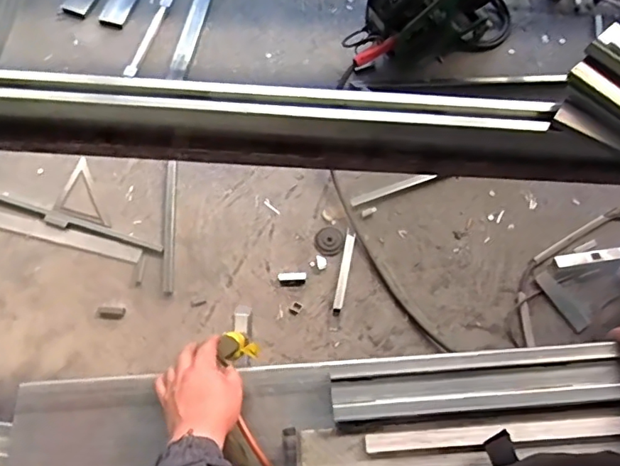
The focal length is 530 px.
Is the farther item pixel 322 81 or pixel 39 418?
pixel 322 81

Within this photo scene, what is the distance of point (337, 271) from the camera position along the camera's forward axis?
63.43 inches

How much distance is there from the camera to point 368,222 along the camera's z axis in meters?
1.669

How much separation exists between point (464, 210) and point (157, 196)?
0.988 m

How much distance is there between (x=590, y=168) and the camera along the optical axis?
0.936 meters

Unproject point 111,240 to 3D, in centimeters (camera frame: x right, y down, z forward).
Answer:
(-62.3, 2.4, 169.0)

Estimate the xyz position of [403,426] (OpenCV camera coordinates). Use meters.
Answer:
(0.113, 0.235, 0.637)

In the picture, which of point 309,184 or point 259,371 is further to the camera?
point 309,184

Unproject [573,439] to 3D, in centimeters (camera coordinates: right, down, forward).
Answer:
(31.1, 24.3, 61.0)

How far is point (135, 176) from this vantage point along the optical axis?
1770mm

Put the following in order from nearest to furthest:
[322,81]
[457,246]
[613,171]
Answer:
[613,171], [457,246], [322,81]

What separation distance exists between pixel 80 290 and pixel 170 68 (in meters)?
0.830

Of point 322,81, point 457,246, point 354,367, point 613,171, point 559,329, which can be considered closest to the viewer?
point 354,367

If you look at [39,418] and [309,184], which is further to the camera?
[309,184]

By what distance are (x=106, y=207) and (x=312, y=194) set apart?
2.168 ft

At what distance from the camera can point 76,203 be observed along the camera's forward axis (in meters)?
1.742

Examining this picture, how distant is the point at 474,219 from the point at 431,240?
0.154 metres

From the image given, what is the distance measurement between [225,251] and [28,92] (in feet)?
2.559

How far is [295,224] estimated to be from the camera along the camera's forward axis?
1705 millimetres

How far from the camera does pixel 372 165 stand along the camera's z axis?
1.012m

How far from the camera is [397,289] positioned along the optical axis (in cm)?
158.9

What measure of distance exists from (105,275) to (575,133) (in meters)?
1.362

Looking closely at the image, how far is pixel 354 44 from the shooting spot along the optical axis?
5.845 feet
